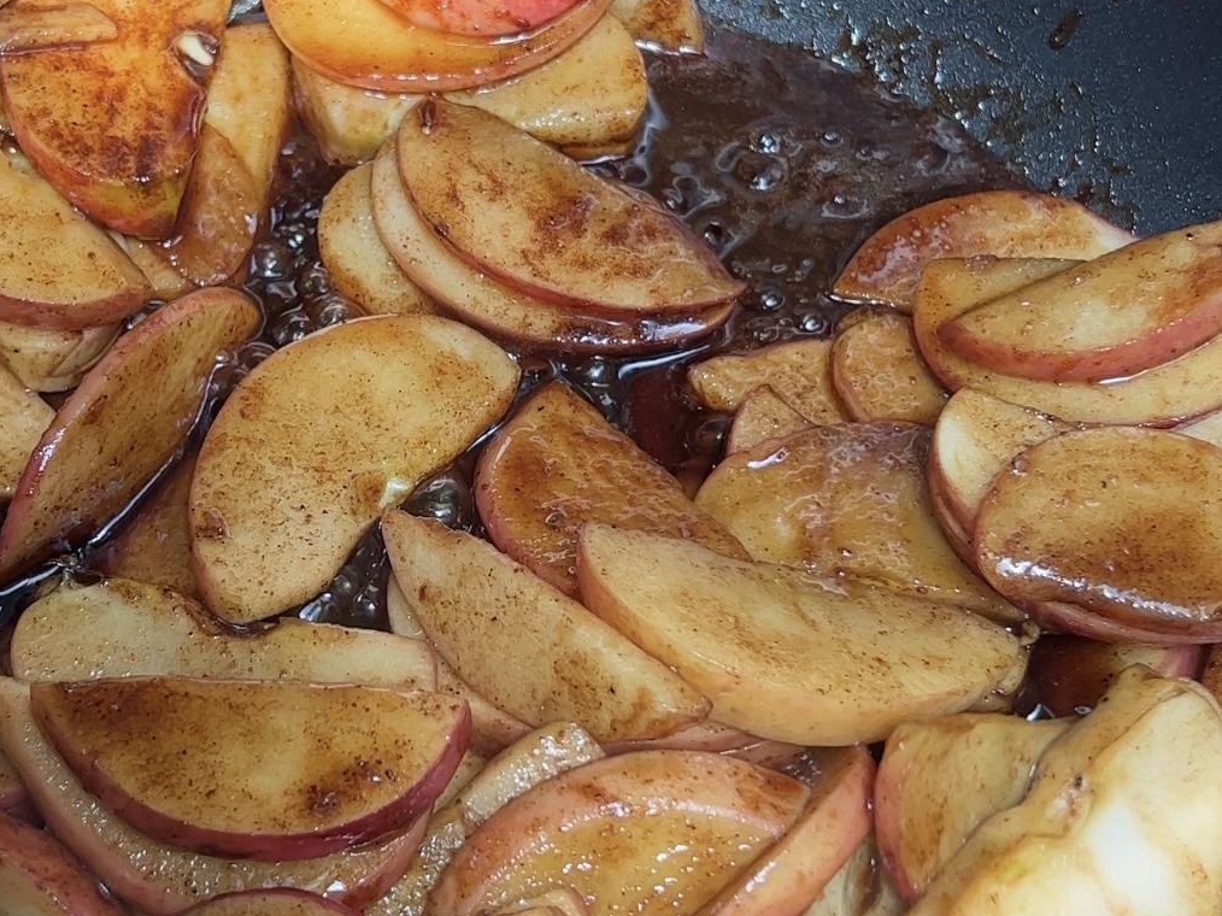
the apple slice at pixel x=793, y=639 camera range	31.4 cm
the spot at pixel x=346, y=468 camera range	34.4 cm
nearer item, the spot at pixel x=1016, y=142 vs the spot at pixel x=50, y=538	The spot at pixel x=50, y=538
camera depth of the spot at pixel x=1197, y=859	29.9 cm
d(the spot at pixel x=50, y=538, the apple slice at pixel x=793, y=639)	11.8 cm
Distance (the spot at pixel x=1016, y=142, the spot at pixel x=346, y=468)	14.7 cm
